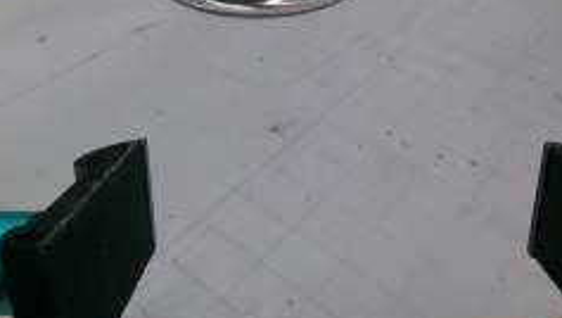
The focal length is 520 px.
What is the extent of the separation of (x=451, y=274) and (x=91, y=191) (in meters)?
0.14

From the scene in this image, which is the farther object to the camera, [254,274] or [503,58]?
[503,58]

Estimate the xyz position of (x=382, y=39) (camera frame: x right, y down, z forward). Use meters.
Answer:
(0.059, -0.070, 0.297)

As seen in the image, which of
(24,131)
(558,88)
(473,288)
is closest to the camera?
(473,288)

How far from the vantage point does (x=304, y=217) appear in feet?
0.67

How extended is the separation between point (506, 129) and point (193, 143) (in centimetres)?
14.7

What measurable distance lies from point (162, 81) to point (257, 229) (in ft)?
0.35

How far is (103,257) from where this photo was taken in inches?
3.18

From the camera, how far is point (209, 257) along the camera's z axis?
7.51 inches

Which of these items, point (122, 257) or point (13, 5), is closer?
point (122, 257)

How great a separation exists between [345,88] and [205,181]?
91mm

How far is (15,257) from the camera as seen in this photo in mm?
65

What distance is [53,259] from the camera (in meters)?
0.07

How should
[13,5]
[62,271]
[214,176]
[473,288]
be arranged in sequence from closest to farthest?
[62,271] < [473,288] < [214,176] < [13,5]

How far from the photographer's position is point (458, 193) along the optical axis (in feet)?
0.70

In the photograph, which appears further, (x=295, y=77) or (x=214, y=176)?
(x=295, y=77)

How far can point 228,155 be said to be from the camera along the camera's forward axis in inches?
9.02

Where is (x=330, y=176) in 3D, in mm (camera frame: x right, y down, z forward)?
(21, 7, 220)

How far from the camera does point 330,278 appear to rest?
184 mm

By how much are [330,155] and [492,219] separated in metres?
0.07

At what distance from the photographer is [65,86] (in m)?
0.26

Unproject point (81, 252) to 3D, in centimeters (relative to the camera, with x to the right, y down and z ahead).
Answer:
(-2.8, 1.3, 7.5)
